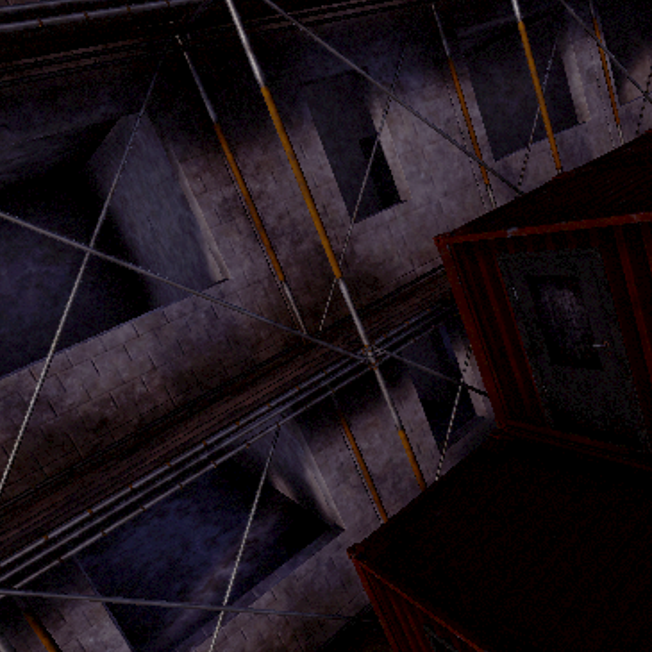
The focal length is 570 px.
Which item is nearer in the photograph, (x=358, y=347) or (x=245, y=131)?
(x=358, y=347)

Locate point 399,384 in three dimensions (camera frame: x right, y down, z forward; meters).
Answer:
(1.19, 0.91, 8.81)

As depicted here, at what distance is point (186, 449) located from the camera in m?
5.91

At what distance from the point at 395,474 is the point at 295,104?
559 cm

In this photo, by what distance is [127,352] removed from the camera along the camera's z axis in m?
7.03

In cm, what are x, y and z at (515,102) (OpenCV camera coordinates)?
(602, -706, 1716)

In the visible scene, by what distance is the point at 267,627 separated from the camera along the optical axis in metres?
7.98

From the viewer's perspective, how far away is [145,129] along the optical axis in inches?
350

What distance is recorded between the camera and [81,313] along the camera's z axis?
47.0ft

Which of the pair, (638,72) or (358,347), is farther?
(638,72)

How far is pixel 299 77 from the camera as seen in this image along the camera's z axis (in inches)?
308

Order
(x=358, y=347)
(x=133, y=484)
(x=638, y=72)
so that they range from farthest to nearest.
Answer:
(x=638, y=72) > (x=358, y=347) > (x=133, y=484)

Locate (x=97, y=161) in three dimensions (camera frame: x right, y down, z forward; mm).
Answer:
(-4450, -3317, 12280)

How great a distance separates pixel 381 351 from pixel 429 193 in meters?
3.54

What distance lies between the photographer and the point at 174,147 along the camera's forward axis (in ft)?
23.4

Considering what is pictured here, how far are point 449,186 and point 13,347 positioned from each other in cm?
1025

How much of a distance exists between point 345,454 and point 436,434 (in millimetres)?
4180

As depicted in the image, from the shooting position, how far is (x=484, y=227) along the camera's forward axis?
6231 millimetres

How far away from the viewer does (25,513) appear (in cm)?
604

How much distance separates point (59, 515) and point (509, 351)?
4758mm

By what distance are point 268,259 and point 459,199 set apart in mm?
3518

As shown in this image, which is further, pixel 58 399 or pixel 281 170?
pixel 281 170

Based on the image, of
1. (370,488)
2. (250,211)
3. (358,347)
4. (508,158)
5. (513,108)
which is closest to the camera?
(358,347)
